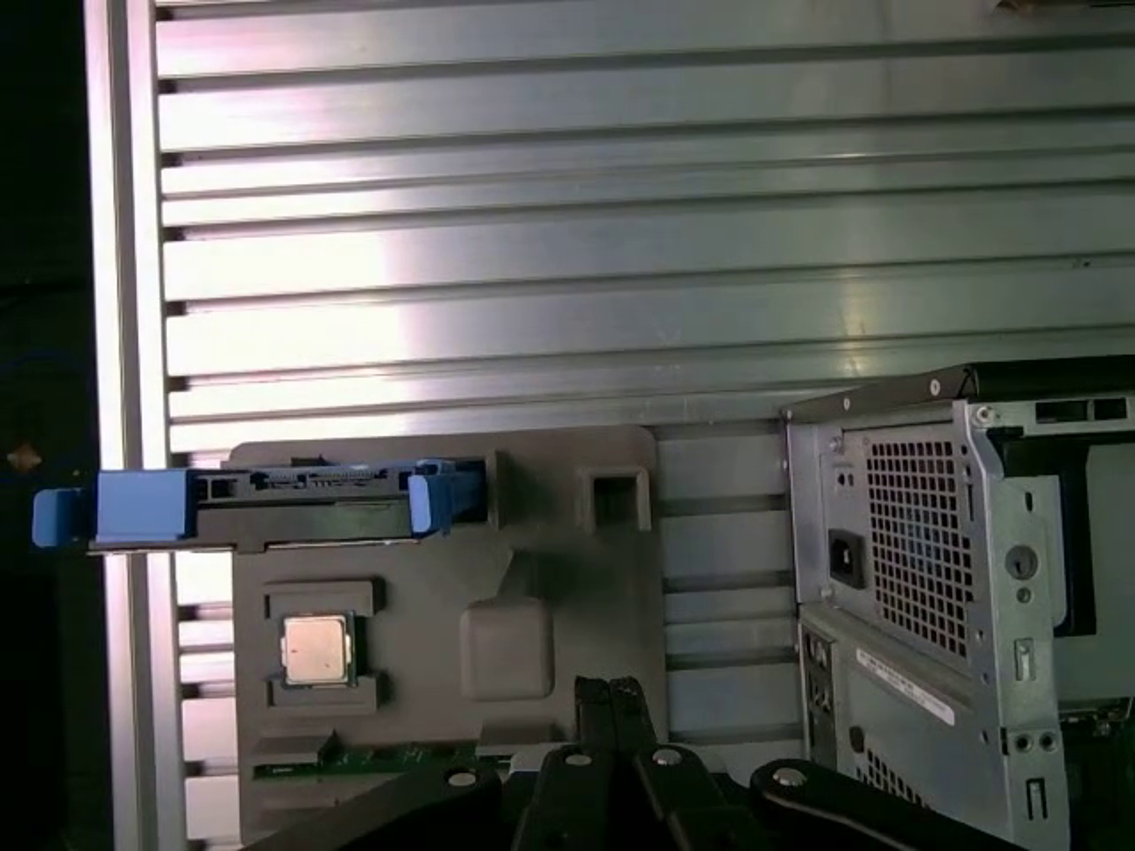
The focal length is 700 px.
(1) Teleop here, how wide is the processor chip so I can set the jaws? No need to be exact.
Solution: Approx. 3 centimetres.
